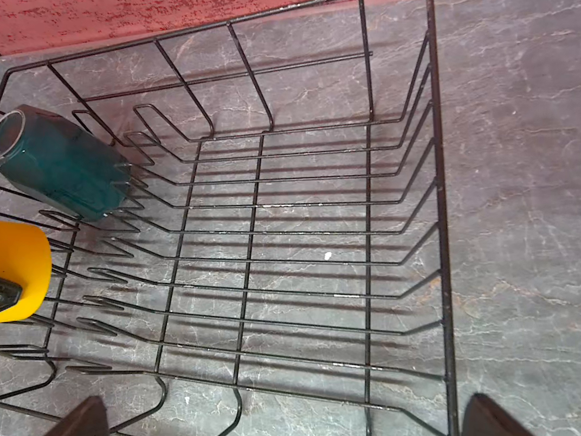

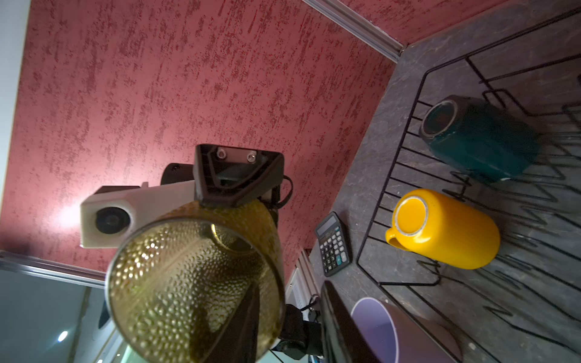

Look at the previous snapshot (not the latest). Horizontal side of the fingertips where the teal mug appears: left
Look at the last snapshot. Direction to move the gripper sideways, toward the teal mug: right.
